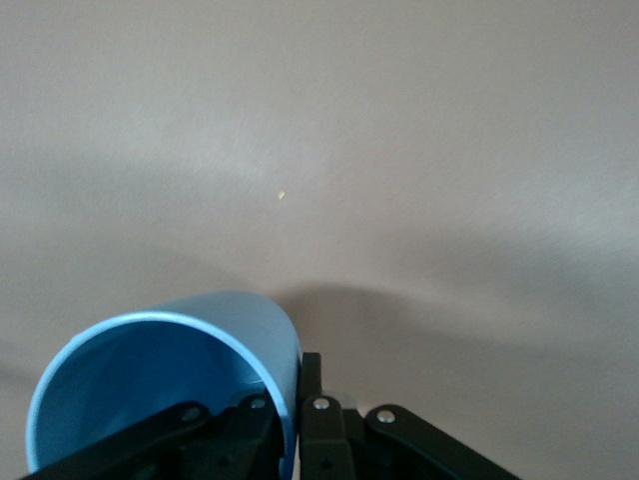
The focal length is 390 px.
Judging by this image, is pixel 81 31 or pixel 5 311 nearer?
pixel 81 31

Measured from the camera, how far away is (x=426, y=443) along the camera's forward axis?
101mm

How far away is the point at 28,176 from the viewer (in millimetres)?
274

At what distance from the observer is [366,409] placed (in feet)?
0.84

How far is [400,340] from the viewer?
9.70 inches

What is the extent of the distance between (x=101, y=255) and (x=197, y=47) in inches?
6.15

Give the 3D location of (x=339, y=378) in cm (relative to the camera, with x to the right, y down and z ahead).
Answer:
(1.1, 8.9, 25.5)

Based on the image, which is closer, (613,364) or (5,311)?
(613,364)

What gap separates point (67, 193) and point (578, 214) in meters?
0.33

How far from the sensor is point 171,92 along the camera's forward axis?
251mm

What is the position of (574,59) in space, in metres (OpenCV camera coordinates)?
(0.141, -0.103, 0.215)

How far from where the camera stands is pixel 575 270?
0.743ft

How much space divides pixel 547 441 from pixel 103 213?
329mm

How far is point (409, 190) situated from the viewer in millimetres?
236

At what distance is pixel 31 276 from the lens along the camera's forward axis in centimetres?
28.3

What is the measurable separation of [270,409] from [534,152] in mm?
203

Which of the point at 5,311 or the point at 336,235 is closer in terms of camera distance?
the point at 336,235

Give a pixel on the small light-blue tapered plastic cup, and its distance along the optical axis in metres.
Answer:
[169,386], 0.178 metres
